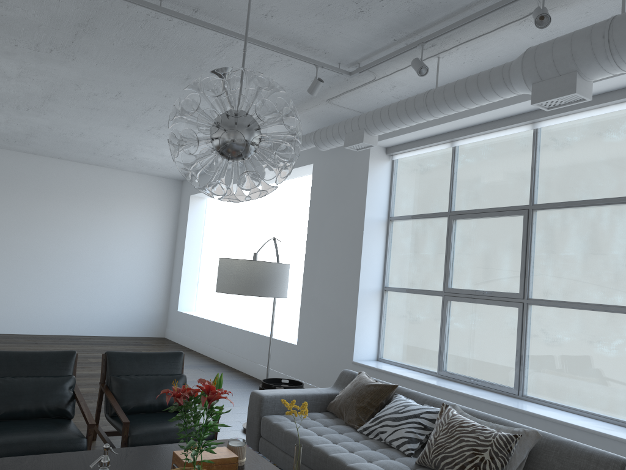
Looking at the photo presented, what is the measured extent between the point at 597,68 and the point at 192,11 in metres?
2.69

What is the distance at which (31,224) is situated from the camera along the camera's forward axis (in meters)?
9.77

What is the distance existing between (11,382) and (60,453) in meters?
1.25

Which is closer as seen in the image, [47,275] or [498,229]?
[47,275]

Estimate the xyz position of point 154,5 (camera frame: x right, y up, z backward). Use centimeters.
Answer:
(-109, 158, -373)

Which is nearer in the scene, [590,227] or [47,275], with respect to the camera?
[47,275]

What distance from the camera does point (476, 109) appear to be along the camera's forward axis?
4.67 meters

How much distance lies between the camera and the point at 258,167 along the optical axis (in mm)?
8255

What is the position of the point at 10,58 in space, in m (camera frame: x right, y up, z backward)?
(-2.87, 1.67, -5.14)

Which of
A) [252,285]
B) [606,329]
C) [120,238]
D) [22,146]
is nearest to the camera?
[252,285]

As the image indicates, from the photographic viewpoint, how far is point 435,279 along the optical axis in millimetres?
15267

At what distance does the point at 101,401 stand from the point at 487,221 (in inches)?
576

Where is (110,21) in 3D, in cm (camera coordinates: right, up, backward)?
(-155, 164, -416)

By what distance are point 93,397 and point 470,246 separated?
1276 centimetres

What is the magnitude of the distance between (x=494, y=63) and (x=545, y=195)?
14.1 meters

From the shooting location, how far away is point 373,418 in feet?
11.8

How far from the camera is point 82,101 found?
6306mm

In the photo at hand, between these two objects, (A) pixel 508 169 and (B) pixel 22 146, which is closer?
(B) pixel 22 146

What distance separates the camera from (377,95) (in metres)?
5.26

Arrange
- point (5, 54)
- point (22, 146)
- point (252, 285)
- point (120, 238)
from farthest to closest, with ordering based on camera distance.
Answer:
point (120, 238), point (22, 146), point (5, 54), point (252, 285)

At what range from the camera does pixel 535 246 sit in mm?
16920

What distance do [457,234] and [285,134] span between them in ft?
46.2

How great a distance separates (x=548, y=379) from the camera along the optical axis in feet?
54.2
